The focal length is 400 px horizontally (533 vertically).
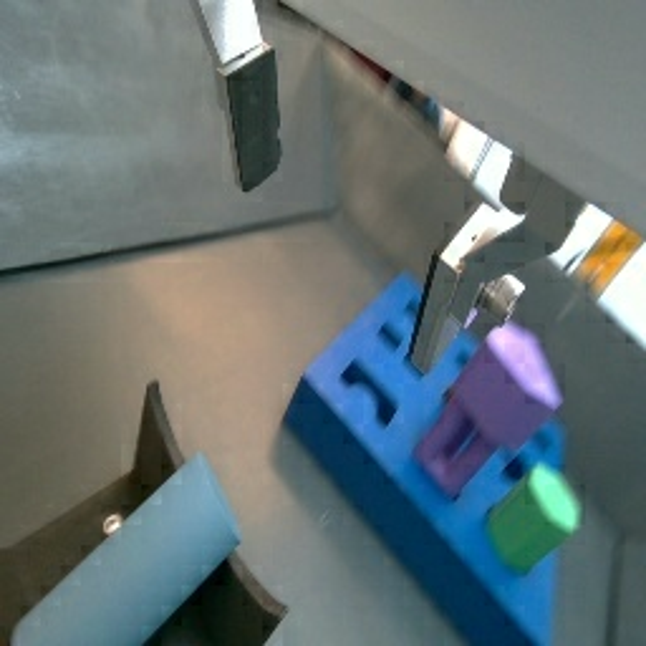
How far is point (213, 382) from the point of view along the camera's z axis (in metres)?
0.341

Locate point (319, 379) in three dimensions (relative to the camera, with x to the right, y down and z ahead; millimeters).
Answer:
(3, 35, 325)

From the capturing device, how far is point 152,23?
405mm

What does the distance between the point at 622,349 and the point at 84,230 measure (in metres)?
0.579

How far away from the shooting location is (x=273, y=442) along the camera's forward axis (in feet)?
1.095

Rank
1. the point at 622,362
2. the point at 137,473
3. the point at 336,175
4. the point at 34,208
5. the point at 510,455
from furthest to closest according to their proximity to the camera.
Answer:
the point at 336,175 → the point at 622,362 → the point at 510,455 → the point at 34,208 → the point at 137,473

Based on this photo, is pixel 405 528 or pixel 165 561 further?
pixel 405 528

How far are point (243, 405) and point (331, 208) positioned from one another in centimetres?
34.4

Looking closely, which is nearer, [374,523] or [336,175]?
[374,523]

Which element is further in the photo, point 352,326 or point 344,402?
point 352,326

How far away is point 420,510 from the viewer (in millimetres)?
295

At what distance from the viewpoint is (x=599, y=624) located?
374 millimetres

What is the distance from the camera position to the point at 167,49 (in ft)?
1.368

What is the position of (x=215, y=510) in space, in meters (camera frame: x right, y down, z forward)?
(-0.048, 0.068, 0.188)

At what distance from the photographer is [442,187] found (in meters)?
0.544

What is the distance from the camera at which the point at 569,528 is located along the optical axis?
271 mm

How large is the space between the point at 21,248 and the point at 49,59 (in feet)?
0.414

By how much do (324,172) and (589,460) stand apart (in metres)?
0.455

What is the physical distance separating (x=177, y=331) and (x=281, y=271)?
6.14 inches

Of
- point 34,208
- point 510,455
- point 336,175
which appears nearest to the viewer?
point 34,208

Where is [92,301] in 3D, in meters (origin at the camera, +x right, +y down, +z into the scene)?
(-0.191, -0.014, 0.334)

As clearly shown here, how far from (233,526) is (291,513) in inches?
4.56

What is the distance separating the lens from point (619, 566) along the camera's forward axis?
42.9cm
